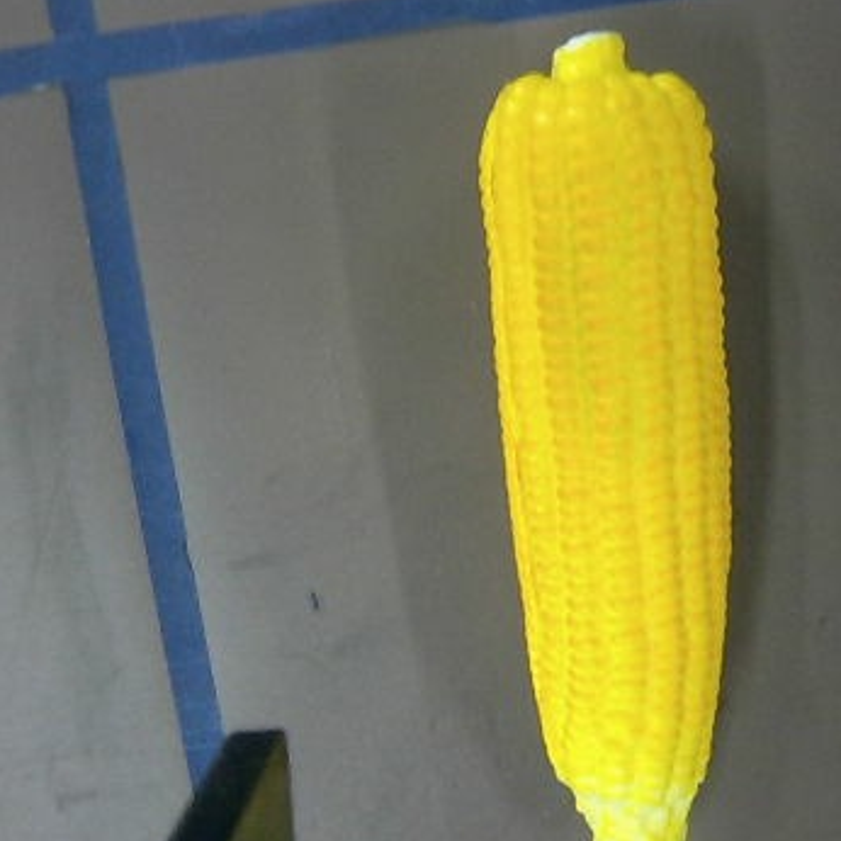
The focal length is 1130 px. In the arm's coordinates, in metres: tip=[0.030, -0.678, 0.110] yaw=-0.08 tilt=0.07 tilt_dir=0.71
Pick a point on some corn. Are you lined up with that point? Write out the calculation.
Corn: pixel (611, 463)
Going straight down, the gripper lands at: (587, 614)
Error right in the image ≈ 0.005 m
Error up in the image ≈ 0.032 m
Image right, in the arm's axes = (cos(yaw), sin(yaw)) = (cos(-0.08), sin(-0.08)) = (0.997, -0.080)
Image up, in the arm's axes = (-sin(yaw), cos(yaw)) = (0.080, 0.997)
Move = error right · image right + error up · image up = 0.005 · (0.997, -0.080) + 0.032 · (0.080, 0.997) = (0.008, 0.032) m
New position = tip + move = (0.030, -0.678) + (0.008, 0.032) = (0.038, -0.646) m
Distance to move = √(0.008² + 0.032²) = 0.033 m
Lined up (within 0.02 m)? 0.033 ≥ 0.02, so no
